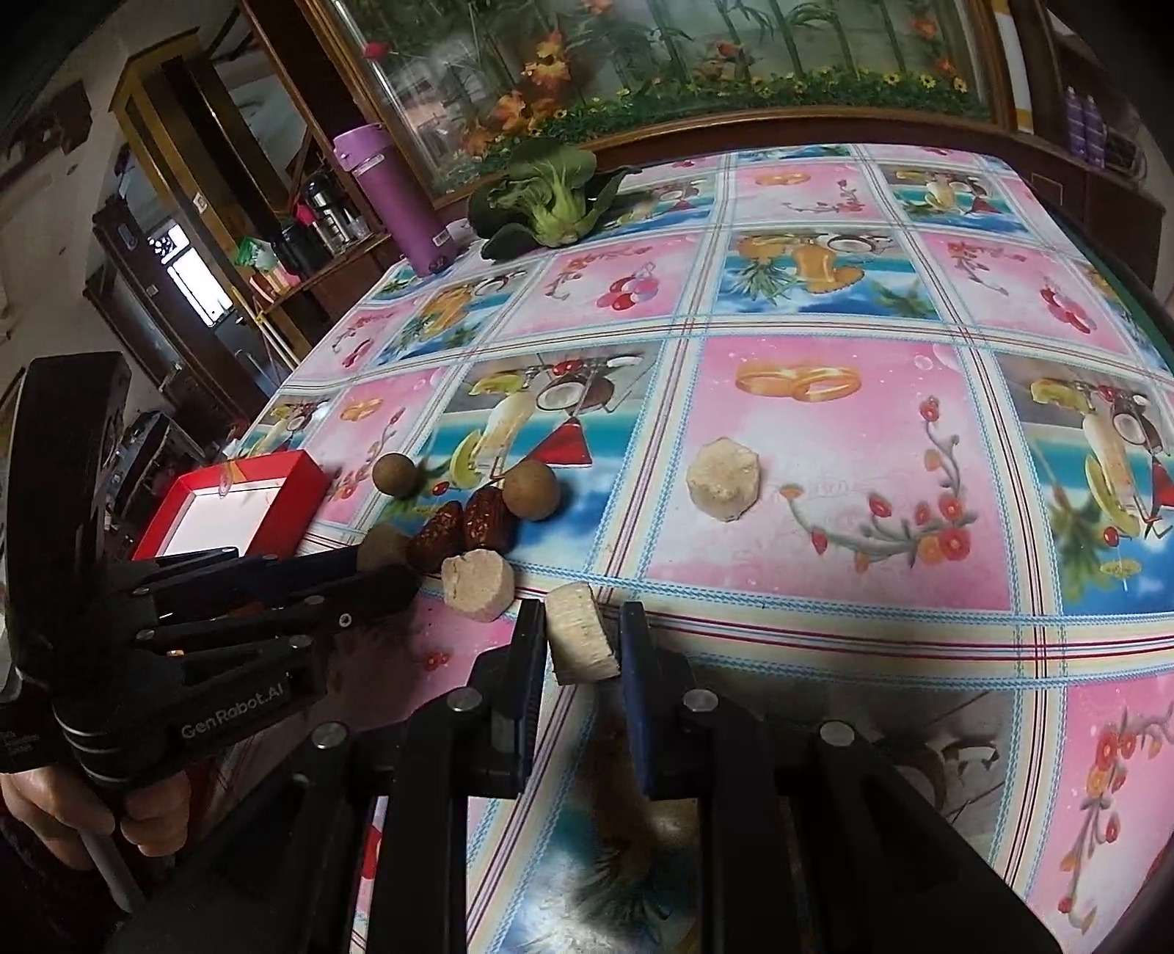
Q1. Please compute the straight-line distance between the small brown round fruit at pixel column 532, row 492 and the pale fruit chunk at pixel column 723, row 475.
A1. 6.7 centimeters

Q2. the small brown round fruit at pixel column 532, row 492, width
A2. 2.1 centimeters

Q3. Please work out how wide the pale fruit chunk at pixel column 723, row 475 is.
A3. 2.4 centimeters

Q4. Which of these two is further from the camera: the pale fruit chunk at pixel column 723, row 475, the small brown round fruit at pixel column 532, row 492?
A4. the small brown round fruit

